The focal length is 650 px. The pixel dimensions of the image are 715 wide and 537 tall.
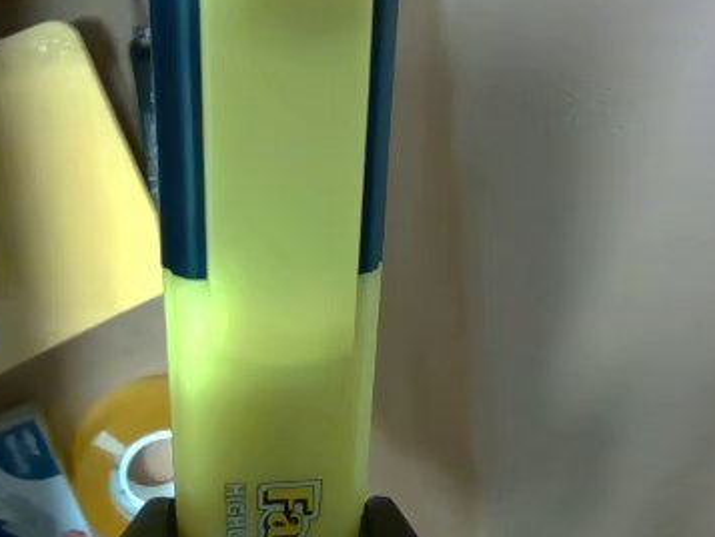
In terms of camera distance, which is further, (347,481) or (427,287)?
(427,287)

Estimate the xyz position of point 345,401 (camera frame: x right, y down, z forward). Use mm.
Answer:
(-2, 14, 70)

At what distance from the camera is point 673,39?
0.473 ft

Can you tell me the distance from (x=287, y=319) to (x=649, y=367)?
0.13 metres

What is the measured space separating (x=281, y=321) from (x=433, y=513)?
0.332 ft

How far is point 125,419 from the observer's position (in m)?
0.19

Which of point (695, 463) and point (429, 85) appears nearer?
point (429, 85)

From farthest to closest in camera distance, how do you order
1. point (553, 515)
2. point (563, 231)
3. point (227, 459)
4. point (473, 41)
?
point (553, 515), point (563, 231), point (473, 41), point (227, 459)

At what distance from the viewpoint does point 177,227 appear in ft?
0.21

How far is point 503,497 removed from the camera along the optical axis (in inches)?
5.85

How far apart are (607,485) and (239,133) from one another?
0.15 meters

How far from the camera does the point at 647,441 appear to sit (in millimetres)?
173

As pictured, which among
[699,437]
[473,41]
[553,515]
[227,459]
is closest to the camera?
[227,459]

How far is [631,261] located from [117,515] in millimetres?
160

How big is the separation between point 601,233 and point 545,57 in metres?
0.04

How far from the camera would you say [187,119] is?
0.193 feet

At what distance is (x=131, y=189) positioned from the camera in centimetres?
17.5

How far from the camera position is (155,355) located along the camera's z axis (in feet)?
0.66

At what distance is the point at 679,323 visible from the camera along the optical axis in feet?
0.55

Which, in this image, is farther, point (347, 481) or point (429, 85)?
point (429, 85)

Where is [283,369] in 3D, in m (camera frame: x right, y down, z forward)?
(-0.008, 0.011, 0.068)

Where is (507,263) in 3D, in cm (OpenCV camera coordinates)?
(2.9, -0.1, 13.3)
